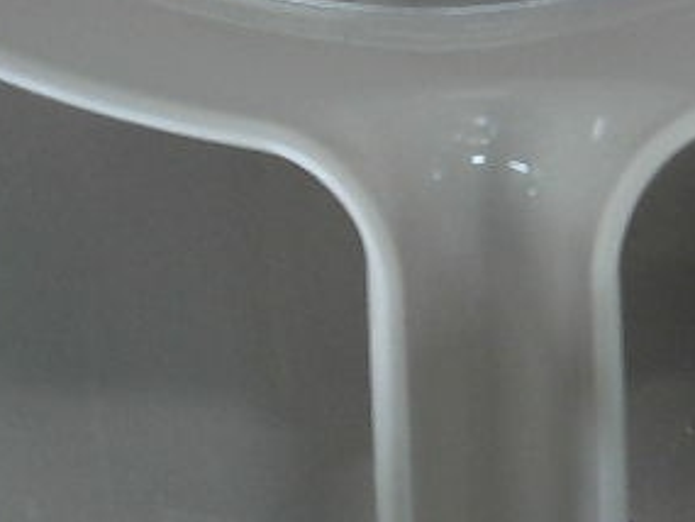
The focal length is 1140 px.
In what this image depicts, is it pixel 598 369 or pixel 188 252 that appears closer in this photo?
pixel 598 369

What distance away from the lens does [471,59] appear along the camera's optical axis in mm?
173

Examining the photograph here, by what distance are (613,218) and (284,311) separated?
77 millimetres

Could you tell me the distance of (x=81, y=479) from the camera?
0.707 ft

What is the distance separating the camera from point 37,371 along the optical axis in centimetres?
21.1

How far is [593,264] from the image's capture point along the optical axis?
0.482 feet

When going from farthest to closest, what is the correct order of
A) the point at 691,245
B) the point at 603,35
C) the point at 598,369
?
the point at 691,245, the point at 603,35, the point at 598,369

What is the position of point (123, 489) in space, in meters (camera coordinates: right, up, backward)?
(-0.042, -0.043, -0.216)

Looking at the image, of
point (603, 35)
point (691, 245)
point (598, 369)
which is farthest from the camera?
point (691, 245)

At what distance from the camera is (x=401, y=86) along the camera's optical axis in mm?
159

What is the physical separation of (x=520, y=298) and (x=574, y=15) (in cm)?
5.6

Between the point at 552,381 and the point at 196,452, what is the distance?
3.34 inches

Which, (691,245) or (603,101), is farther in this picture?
(691,245)

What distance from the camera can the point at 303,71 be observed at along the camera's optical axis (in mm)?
170

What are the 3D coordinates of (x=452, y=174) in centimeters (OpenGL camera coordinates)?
(1.4, 1.2, -15.5)

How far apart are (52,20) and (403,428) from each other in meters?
0.076

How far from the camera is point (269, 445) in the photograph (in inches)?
8.36

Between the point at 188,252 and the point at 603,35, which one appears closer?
the point at 603,35

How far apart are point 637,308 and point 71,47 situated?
4.19 inches

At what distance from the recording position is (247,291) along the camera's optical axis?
0.206 m

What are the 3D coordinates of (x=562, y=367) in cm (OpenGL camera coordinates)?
(2.9, -1.4, -15.2)

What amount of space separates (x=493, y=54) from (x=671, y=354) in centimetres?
6.8

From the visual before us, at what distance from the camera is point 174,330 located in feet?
0.683
